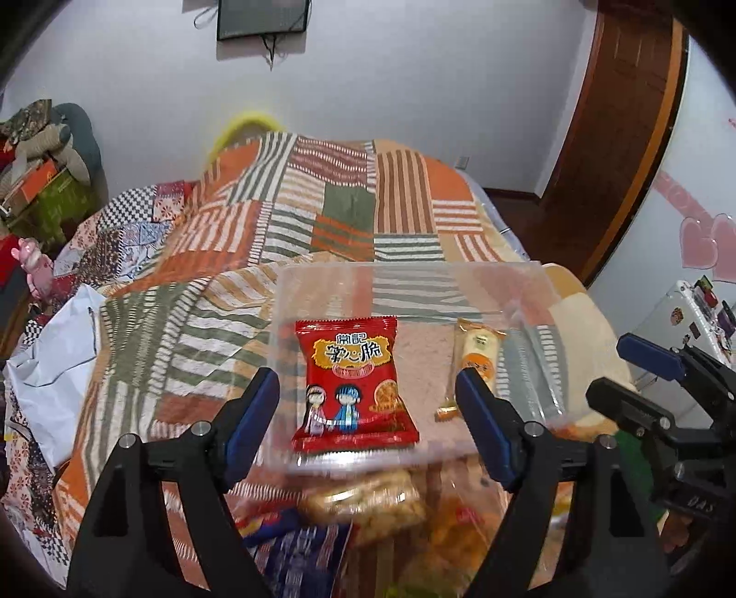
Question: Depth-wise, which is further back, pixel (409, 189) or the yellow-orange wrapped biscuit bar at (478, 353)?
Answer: pixel (409, 189)

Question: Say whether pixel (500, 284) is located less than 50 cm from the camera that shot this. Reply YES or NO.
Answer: YES

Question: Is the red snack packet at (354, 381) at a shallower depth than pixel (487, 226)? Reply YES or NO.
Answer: YES

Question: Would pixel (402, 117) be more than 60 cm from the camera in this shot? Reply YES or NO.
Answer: YES

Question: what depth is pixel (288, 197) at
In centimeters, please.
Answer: 45.6 cm

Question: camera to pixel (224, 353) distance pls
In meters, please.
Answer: 0.232 m

